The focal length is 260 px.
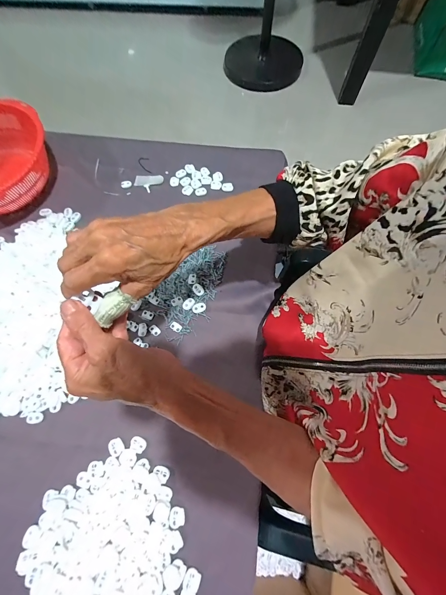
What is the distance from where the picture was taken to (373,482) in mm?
202

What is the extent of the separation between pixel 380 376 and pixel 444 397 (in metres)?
0.06

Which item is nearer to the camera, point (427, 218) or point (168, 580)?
point (427, 218)

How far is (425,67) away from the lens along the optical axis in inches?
50.60

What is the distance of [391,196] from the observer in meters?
0.25

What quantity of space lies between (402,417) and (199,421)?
16.3 cm

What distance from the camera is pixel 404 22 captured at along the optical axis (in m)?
1.31

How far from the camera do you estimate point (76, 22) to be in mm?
1408

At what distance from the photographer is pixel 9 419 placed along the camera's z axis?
37.1cm

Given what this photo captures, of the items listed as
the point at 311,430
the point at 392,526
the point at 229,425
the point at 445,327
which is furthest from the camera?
the point at 311,430

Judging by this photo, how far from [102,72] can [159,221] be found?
2074mm

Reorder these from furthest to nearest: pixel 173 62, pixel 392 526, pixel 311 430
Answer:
1. pixel 173 62
2. pixel 311 430
3. pixel 392 526

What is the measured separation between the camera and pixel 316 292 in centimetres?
33.5

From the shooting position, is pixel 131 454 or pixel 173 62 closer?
pixel 131 454

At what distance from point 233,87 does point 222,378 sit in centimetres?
150.9

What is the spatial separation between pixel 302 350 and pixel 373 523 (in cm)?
18.2

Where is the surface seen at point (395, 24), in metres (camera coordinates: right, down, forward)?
(0.869, -1.377, 1.316)

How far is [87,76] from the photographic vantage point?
1645 millimetres

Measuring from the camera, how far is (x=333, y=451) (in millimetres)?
235

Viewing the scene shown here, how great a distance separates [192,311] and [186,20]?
6.079ft

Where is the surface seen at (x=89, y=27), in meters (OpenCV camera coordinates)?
(-0.737, -1.488, 1.439)

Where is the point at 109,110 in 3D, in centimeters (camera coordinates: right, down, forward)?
(-80.2, -132.0, 184.1)

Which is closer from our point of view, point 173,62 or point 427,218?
point 427,218
